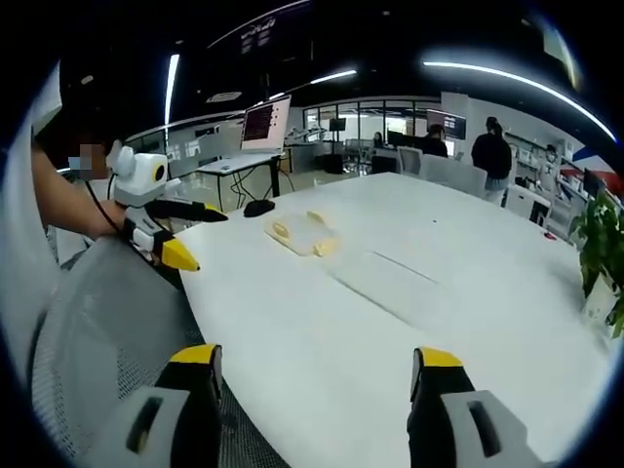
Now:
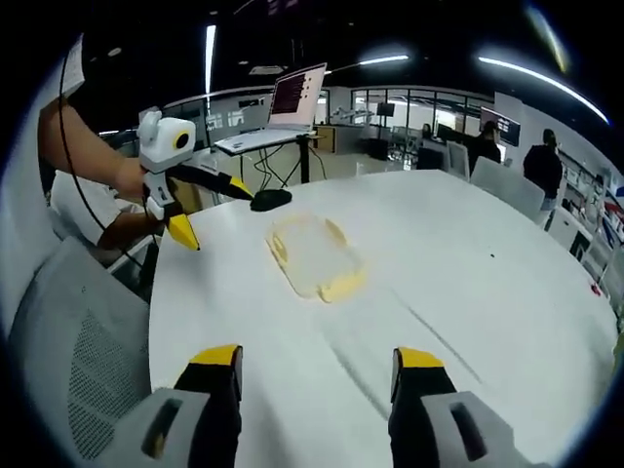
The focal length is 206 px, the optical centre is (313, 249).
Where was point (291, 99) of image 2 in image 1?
[261, 127]
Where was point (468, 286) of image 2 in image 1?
[418, 238]
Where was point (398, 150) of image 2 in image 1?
[352, 162]
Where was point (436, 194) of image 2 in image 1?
[387, 189]
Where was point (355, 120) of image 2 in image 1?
[308, 138]
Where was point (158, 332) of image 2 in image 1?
[198, 301]
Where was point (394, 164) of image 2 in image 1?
[350, 175]
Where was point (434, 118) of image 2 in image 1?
[384, 126]
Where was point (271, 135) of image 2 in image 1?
[249, 158]
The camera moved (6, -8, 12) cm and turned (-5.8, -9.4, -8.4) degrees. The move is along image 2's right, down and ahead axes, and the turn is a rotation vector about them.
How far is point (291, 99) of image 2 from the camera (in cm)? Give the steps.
In image 1: (261, 127)
Lens distortion: too large to triangulate
Estimated depth ≈ 57.1 cm
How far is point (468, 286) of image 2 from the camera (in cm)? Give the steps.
In image 1: (418, 238)
Lens distortion: too large to triangulate
Estimated depth ≈ 24.7 cm
